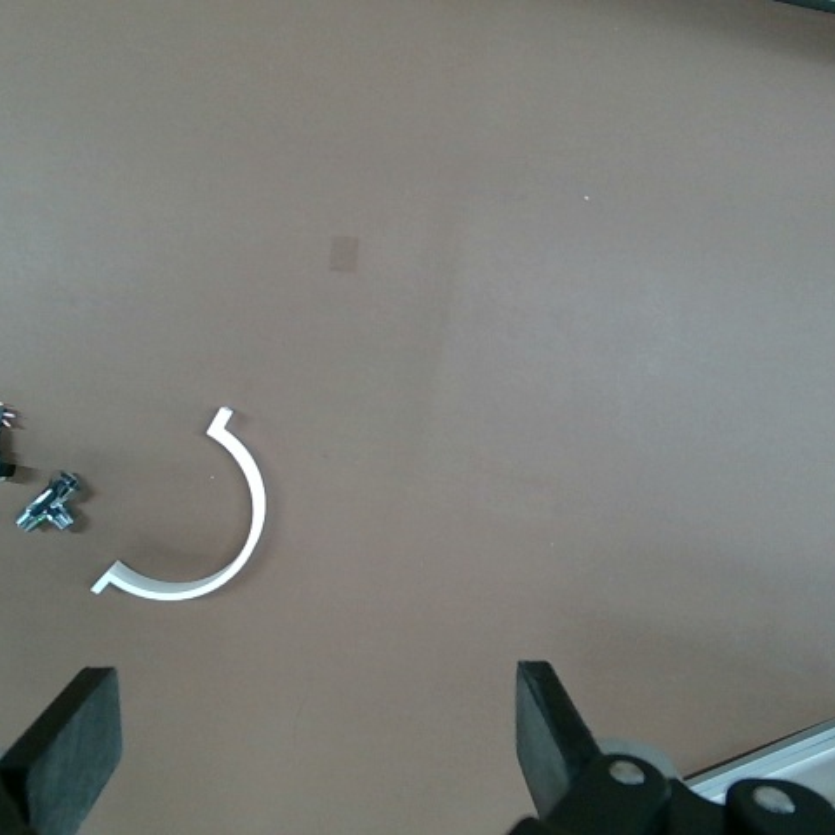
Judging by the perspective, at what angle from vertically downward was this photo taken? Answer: About 8 degrees
